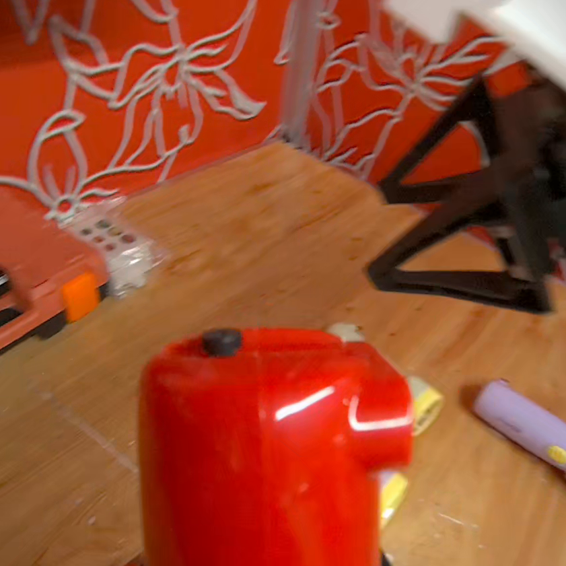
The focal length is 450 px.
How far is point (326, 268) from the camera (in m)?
0.571
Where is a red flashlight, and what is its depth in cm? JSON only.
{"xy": [260, 518], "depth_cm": 5.8}
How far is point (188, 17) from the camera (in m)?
0.611
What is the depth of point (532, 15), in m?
0.140
